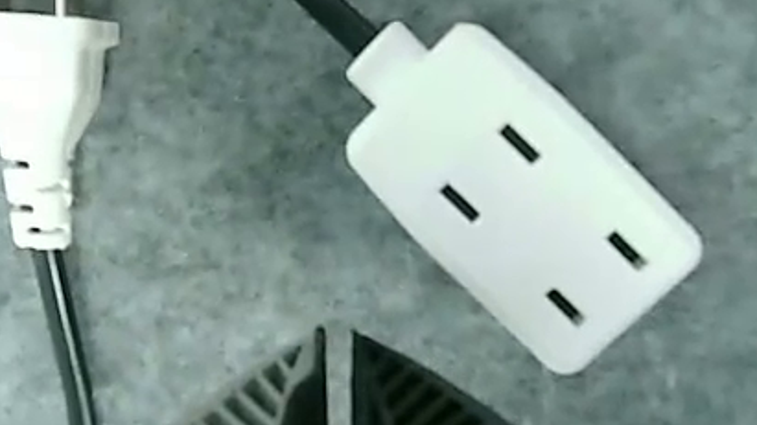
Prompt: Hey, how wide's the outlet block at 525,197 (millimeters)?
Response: ~30 mm

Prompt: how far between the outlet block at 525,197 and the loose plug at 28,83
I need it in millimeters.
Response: ~79 mm

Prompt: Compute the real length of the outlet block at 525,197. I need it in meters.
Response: ~0.057 m

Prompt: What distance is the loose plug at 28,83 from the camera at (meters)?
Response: ~0.130 m

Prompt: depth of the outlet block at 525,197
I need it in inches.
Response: ~4.7 in

